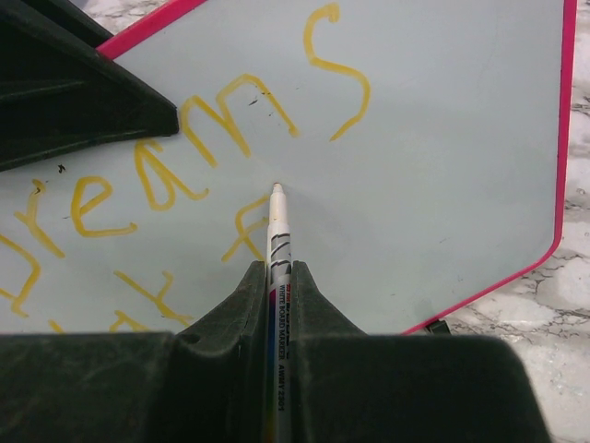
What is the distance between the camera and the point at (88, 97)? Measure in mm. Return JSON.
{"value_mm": 129}
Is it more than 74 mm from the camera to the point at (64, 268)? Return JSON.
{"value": true}
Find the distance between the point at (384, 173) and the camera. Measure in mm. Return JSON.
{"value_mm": 194}
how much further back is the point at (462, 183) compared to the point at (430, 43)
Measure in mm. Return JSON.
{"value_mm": 55}
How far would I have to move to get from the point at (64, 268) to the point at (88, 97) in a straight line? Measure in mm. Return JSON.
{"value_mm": 91}
